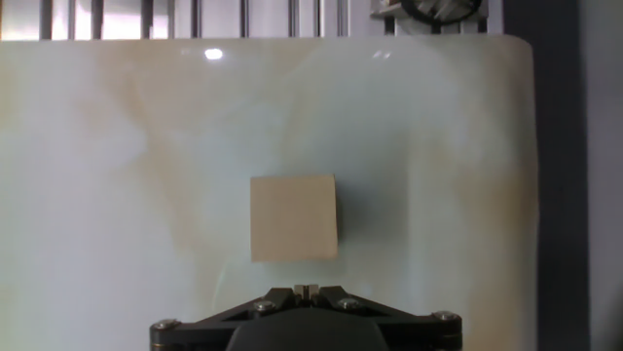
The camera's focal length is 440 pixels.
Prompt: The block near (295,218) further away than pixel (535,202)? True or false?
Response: False

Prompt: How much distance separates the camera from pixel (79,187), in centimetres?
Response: Depth: 34.9 cm.

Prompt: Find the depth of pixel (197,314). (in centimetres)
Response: Roughly 34.9 cm from the viewpoint.

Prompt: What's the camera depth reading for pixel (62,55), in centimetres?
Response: Maybe 35.4 cm.

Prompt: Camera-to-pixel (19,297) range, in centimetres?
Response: Pixel (19,297) sits about 34.2 cm away.

